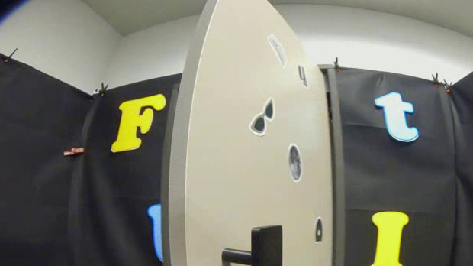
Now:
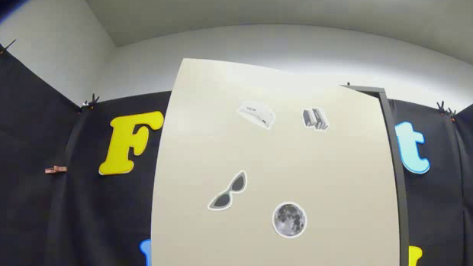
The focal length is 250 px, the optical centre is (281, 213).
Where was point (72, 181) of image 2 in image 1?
[88, 160]
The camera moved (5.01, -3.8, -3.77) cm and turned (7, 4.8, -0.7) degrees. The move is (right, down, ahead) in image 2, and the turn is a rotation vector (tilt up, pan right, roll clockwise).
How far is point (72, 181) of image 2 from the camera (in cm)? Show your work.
Same point in image 1: (88, 160)
Lens distortion: too large to triangulate
Depth by eye ~ 95.0 cm
